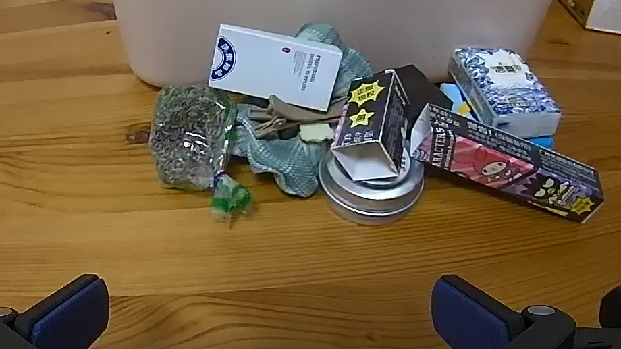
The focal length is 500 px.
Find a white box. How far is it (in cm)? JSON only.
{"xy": [276, 65], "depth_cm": 23.3}
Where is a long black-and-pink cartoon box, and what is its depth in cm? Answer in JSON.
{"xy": [509, 170], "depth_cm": 22.9}
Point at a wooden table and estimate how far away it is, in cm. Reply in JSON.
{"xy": [17, 148], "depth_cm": 27.8}
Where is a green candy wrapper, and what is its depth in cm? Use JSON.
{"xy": [229, 197], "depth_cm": 22.6}
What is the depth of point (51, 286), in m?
0.214
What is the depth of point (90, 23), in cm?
37.7
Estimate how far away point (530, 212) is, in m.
0.248
